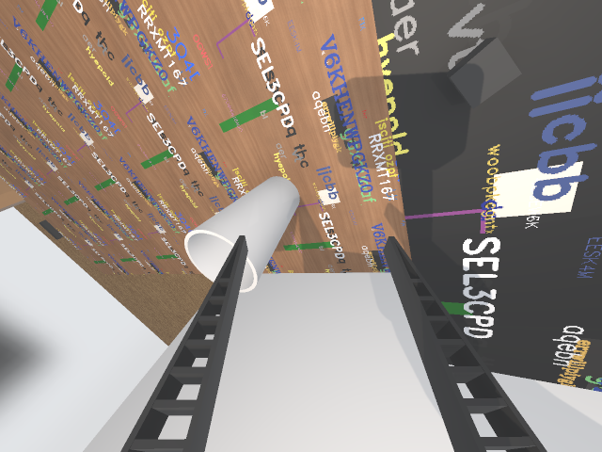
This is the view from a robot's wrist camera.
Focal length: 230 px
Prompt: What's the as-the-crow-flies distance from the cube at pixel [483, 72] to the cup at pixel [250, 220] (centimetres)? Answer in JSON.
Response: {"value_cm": 16.9}

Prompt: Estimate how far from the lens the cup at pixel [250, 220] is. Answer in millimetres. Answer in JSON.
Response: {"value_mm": 175}

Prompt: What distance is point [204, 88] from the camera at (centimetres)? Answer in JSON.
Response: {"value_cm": 21.6}

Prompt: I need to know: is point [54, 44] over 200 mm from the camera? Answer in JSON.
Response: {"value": true}

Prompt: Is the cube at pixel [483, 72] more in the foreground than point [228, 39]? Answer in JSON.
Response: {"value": true}

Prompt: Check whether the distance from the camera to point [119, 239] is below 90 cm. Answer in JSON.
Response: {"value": true}

